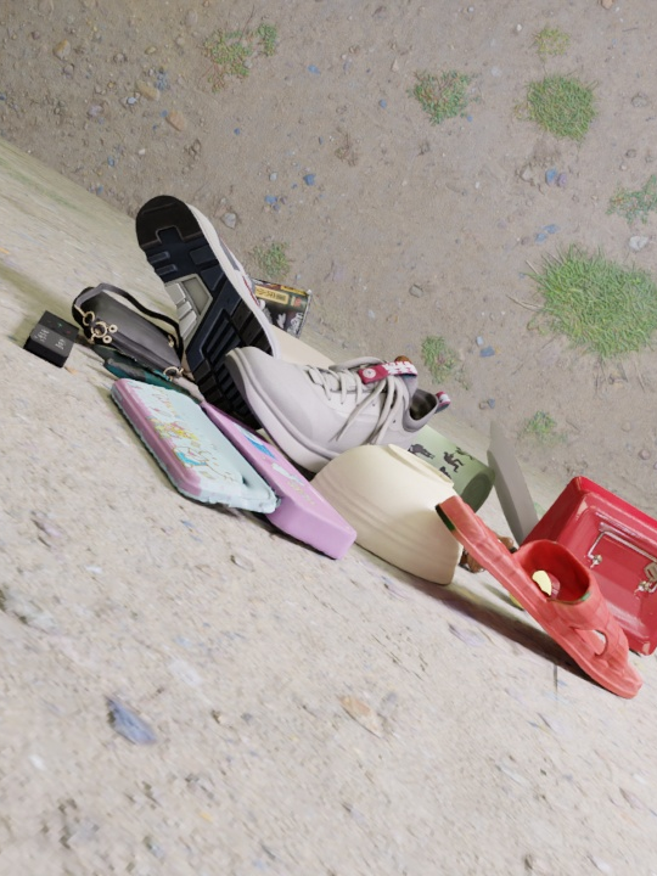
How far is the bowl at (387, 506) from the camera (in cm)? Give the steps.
Opposite edges: (311, 480), (458, 567)
True span parallel to the image plane ~ 14.7 cm
Span in the image = sqrt((458 - 311)**2 + (567 - 480)**2) = 171 px
Focal length ~ 1120 px
Distance = focal length * true span / span in the image = 1120 * 14.7 / 171 = 96.3 cm
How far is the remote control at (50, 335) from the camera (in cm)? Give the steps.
Opposite edges: (32, 328), (72, 349)
True span parallel to the image plane ~ 3.8 cm
Span in the image = sqrt((72 - 32)**2 + (349 - 328)**2) = 45 px
Distance = focal length * true span / span in the image = 1120 * 3.8 / 45 = 94.6 cm
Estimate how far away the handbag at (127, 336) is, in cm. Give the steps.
Opposite edges: (73, 300), (182, 352)
True span parallel to the image plane ~ 11.4 cm
Span in the image = sqrt((182 - 73)**2 + (352 - 300)**2) = 121 px
Distance = focal length * true span / span in the image = 1120 * 11.4 / 121 = 105.5 cm
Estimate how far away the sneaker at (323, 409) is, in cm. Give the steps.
Opposite edges: (232, 378), (448, 395)
True span parallel to the image plane ~ 19.8 cm
Span in the image = sqrt((448 - 232)**2 + (395 - 378)**2) = 217 px
Distance = focal length * true span / span in the image = 1120 * 19.8 / 217 = 102.2 cm
